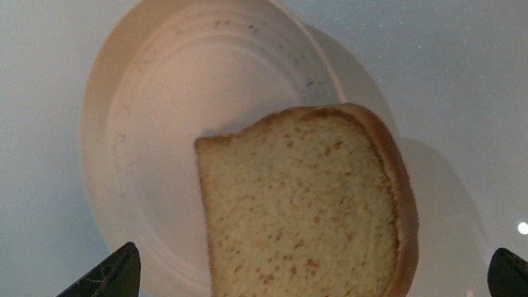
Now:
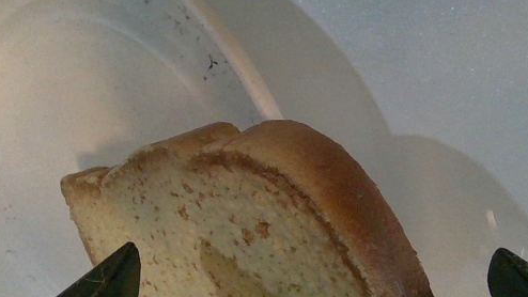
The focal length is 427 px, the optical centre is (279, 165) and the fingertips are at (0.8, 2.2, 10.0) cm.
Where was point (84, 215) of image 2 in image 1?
[209, 159]
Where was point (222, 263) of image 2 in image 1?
[307, 170]
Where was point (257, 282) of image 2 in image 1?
[326, 176]
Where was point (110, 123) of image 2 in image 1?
[233, 111]
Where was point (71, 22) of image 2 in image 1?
[227, 51]
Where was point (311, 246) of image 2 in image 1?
[361, 149]
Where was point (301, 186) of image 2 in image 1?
[361, 121]
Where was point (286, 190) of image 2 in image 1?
[354, 123]
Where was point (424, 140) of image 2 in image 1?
[417, 142]
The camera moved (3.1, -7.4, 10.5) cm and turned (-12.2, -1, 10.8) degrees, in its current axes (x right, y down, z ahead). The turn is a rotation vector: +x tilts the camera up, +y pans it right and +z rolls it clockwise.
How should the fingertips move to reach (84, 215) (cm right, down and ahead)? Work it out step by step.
Match in image 1: (209, 159)
Lens distortion: small
With the camera's turn undone = (209, 159) rotated by (12.2, 1, -10.8) degrees = (207, 80)
Parallax in y = 80 − 215 = -135 px
Pixels from centre = 80 − 165 = -85 px
Depth = (focal length × move down − pixels from centre × move ahead) ÷ parallax = (427 × (-7.4) − (-85) × 10.5) ÷ (-135) = (-3159.8 − (-892.5)) ÷ (-135) = -2267.3 ÷ (-135) = 16.8 cm
Right of the camera = (x − centre x) × depth ÷ focal length = (84 − 279) × 16.8 ÷ 427 = -7.7 cm
Down from the camera = (y − centre y) × depth ÷ focal length = (215 − 165) × 16.8 ÷ 427 = 2.0 cm
Offset = (right, down, depth) − fingertips = (-7.7, 2.0, 16.8) − (0.8, 2.2, 10.0) = (-8.5, -0.2, 6.8) cm
If I closed now, would that point be between the fingertips? no
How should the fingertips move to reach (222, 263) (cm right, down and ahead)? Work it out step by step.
Match in image 1: (307, 170)
Lens distortion: small
With the camera's turn undone = (307, 170) rotated by (12.2, 1, -10.8) degrees = (307, 72)
Parallax in y = 72 − 263 = -191 px
Pixels from centre = 72 − 165 = -93 px
Depth = (focal length × move down − pixels from centre × move ahead) ÷ parallax = (427 × (-7.4) − (-93) × 10.5) ÷ (-191) = (-3159.8 − (-976.5)) ÷ (-191) = -2183.3 ÷ (-191) = 11.4 cm
Right of the camera = (x − centre x) × depth ÷ focal length = (222 − 279) × 11.4 ÷ 427 = -1.5 cm
Down from the camera = (y − centre y) × depth ÷ focal length = (263 − 165) × 11.4 ÷ 427 = 2.6 cm
Offset = (right, down, depth) − fingertips = (-1.5, 2.6, 11.4) − (0.8, 2.2, 10.0) = (-2.3, 0.4, 1.4) cm
If I closed now, would that point be between the fingertips? maybe
